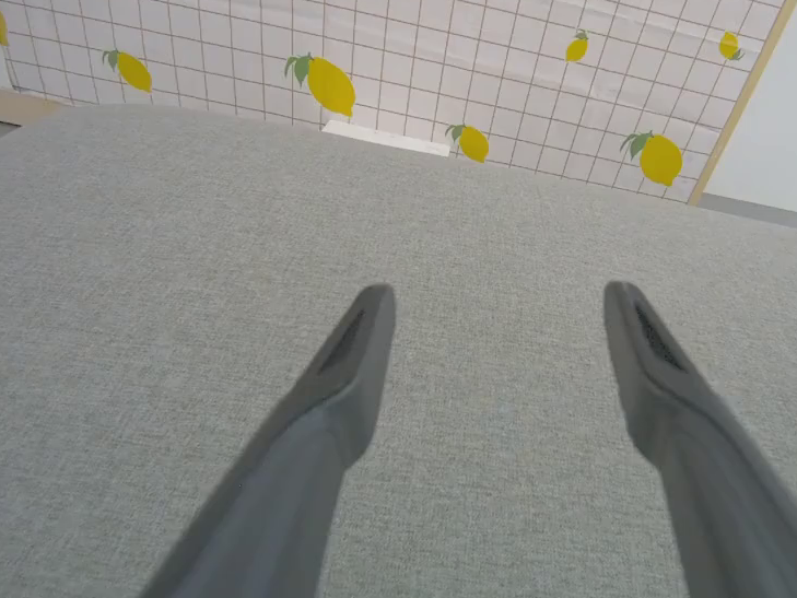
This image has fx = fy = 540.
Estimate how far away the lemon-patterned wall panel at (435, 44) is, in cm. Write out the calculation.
True size ~ 126.7 cm
Opposite edges: (10, 44), (764, 44)
Size in pixels = 764 - 10 = 754 px
Distance from the camera = focal length * true size / size in pixels = 540 * 126.7 / 754 = 90.7 cm
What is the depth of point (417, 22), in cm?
84.6
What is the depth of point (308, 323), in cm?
26.8
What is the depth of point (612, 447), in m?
0.239
